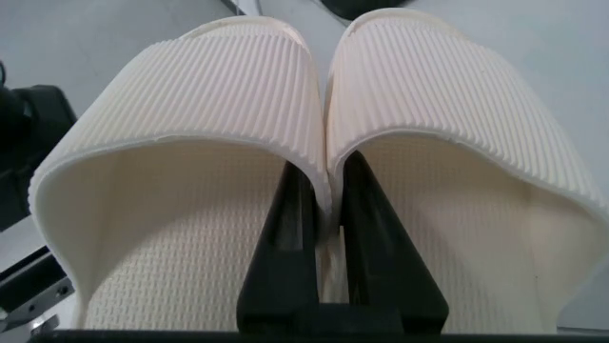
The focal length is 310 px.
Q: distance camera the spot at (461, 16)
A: By my estimate, the spot at (461, 16) is 326mm from the camera.
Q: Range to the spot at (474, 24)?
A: The spot at (474, 24) appears at a camera distance of 319mm.
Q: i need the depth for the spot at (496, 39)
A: Looking through the camera, the spot at (496, 39) is about 306mm away.
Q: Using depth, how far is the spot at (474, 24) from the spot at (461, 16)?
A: Taking depth into account, the spot at (474, 24) and the spot at (461, 16) are 16mm apart.
